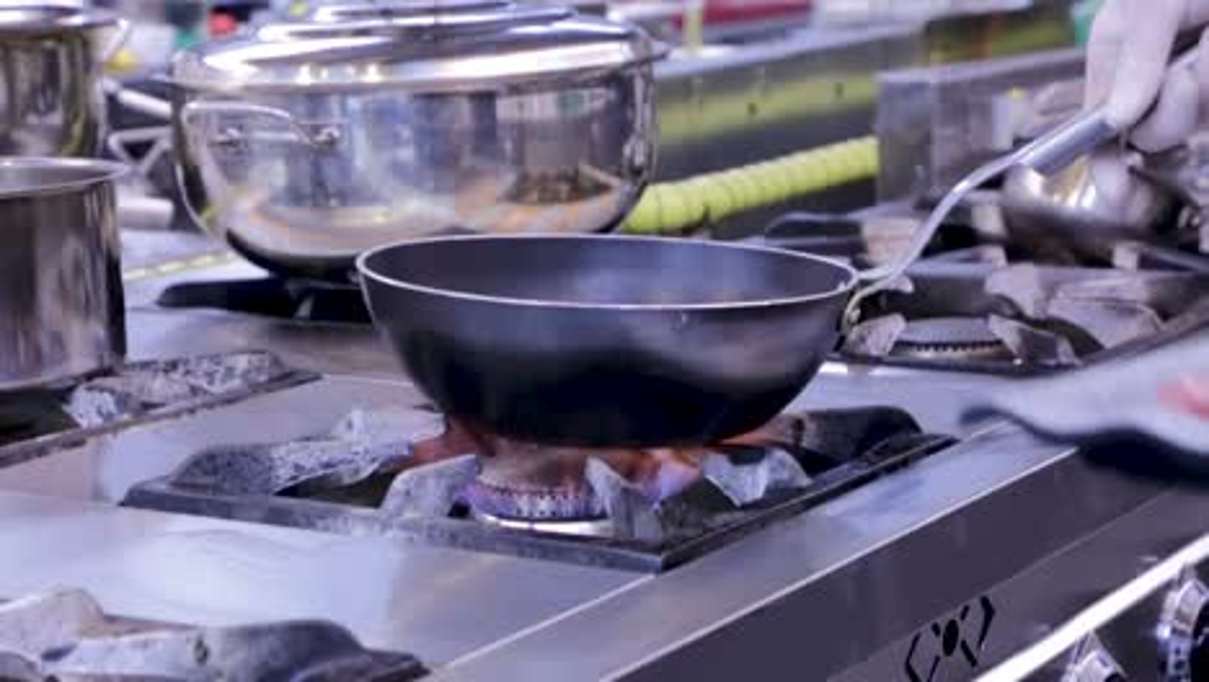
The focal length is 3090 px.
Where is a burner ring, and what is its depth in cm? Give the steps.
Location: (949, 339)
Edge pixels: (897, 339), (1011, 352)
Size in pixels = √((1011 - 897)² + (352 - 339)²) = 115 px
Actual size ≈ 7.7 cm
Depth = focal length × actual size / size in pixels = 3090 × 7.7 / 115 = 206.9 cm
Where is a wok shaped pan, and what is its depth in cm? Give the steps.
Location: (636, 324)
Edge pixels: (404, 362), (1187, 60)
Size in pixels = √((1187 - 404)² + (362 - 60)²) = 839 px
Actual size ≈ 46.8 cm
Depth = focal length × actual size / size in pixels = 3090 × 46.8 / 839 = 172.4 cm
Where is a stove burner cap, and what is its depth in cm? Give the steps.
Location: (533, 502)
Edge pixels: (466, 497), (603, 505)
Size in pixels = √((603 - 466)² + (505 - 497)²) = 137 px
Actual size ≈ 7.6 cm
Depth = focal length × actual size / size in pixels = 3090 × 7.6 / 137 = 171.4 cm
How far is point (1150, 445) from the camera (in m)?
1.856
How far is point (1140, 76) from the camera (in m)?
2.187
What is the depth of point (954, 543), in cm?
170.9
